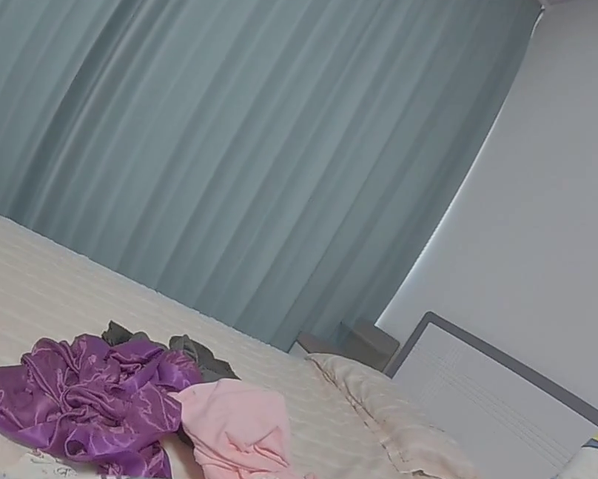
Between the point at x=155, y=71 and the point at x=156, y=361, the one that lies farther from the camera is the point at x=155, y=71.
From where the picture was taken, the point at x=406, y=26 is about 1.78 m away.
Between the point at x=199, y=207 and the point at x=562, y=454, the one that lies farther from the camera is the point at x=199, y=207.
